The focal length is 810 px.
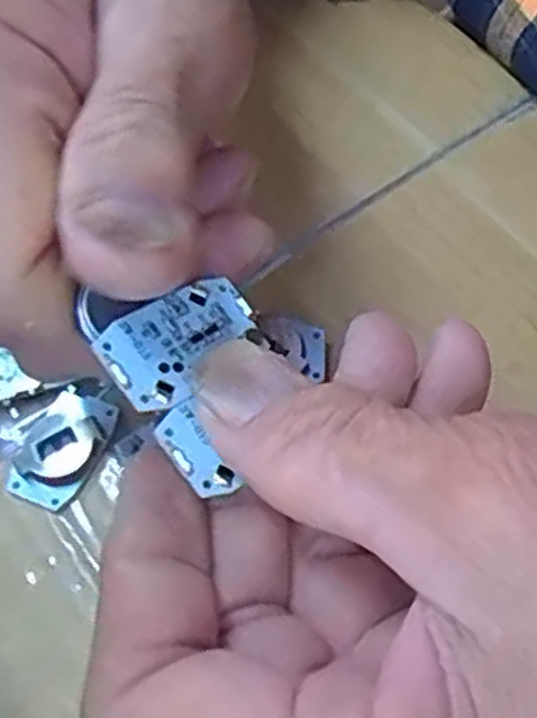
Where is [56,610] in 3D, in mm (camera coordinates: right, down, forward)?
(-47, 58, 193)

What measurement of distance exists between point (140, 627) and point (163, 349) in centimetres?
4.9

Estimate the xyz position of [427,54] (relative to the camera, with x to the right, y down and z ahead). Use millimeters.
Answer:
(55, -101, 273)

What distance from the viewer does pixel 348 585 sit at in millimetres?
141

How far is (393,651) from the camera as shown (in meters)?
0.106

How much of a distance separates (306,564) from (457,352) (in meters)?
0.048

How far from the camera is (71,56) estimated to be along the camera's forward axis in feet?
0.504

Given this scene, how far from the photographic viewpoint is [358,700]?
101 millimetres

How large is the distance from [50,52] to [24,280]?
0.040 m

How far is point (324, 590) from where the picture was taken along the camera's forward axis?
142mm

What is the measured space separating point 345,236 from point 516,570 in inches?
6.05

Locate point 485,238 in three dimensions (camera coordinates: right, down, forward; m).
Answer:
(0.064, -0.034, 0.232)

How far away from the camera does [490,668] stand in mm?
95

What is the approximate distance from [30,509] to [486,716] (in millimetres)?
143

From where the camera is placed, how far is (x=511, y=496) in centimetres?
9.9

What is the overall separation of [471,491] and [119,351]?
70mm

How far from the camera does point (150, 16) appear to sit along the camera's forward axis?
0.501ft

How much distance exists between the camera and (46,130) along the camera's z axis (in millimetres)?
147
